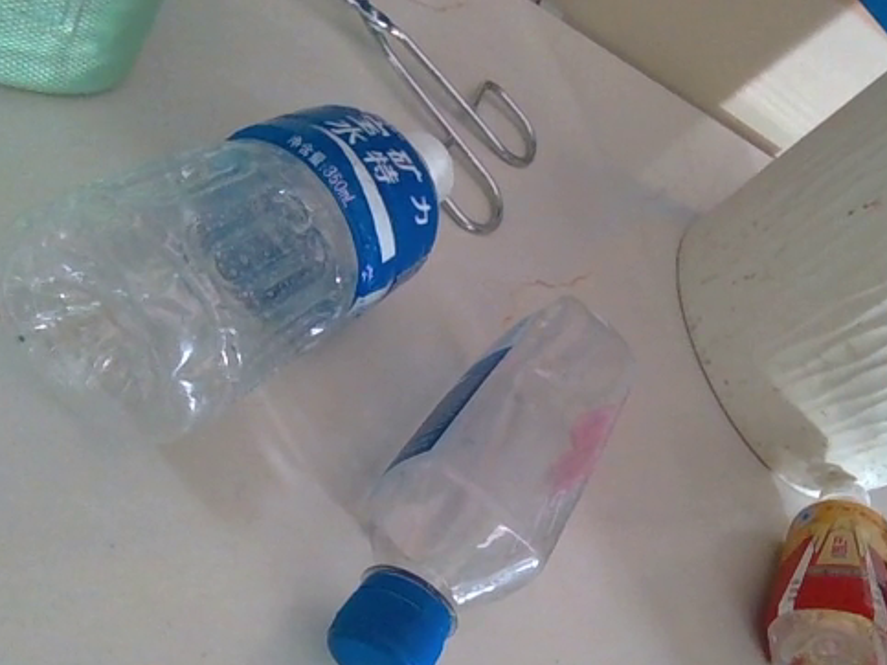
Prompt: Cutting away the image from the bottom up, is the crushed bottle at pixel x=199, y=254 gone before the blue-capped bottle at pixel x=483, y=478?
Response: no

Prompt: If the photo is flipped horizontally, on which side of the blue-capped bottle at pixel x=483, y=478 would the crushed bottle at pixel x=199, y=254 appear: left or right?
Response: right

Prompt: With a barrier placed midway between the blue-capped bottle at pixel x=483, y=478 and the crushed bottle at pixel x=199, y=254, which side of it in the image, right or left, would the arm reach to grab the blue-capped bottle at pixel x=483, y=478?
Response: right

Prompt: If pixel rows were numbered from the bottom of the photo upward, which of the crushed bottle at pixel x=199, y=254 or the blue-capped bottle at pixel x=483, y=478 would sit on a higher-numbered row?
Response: the crushed bottle

